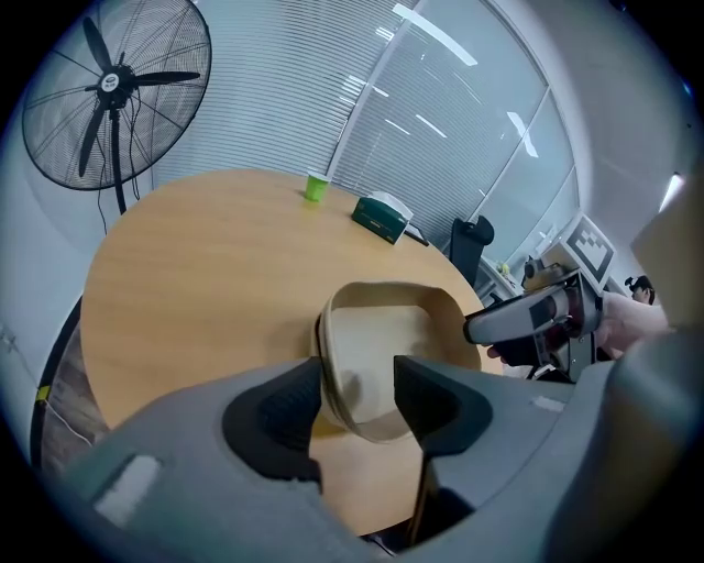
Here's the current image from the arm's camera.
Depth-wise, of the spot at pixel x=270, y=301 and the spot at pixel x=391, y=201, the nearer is the spot at pixel x=270, y=301.
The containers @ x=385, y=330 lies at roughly 5.4 inches from the camera.
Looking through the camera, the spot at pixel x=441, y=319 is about 6.1 inches away.
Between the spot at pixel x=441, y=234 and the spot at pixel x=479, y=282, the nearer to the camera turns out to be the spot at pixel x=441, y=234.
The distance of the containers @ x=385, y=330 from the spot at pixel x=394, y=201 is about 18.3 inches.
